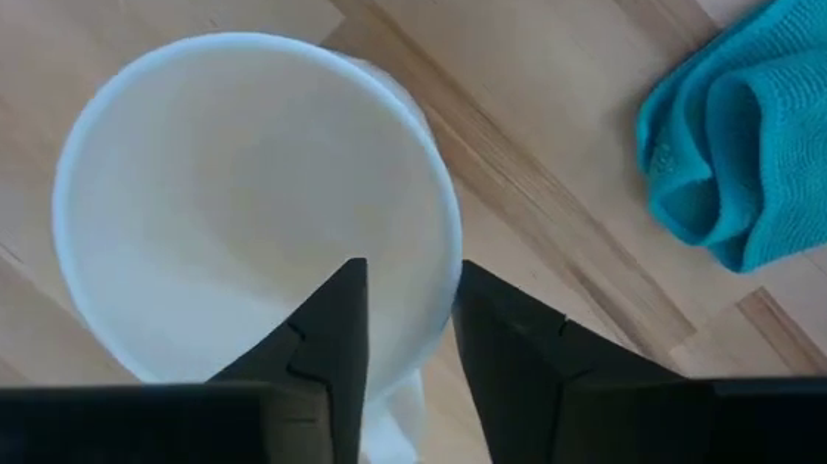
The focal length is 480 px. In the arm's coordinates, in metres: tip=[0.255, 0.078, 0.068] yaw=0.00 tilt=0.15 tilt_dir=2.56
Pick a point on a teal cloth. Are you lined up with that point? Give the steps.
Teal cloth: at (742, 125)
Going straight down, the gripper lands at: (422, 274)
Error right in the image ≈ 0.098 m
Error up in the image ≈ 0.029 m
Image right, in the arm's axes = (cos(yaw), sin(yaw)) = (cos(0.00), sin(0.00)) = (1.000, 0.000)
Image up, in the arm's axes = (-sin(yaw), cos(yaw)) = (0.000, 1.000)
Move = error right × image right + error up × image up = 0.098 × (1.000, 0.000) + 0.029 × (0.000, 1.000) = (0.098, 0.029) m
Target = tip + move = (0.255, 0.078) + (0.098, 0.029) = (0.353, 0.107) m
Length of the move = √(0.098² + 0.029²) = 0.102 m
Lined up (within 0.02 m)? 0.102 ≥ 0.02, so no
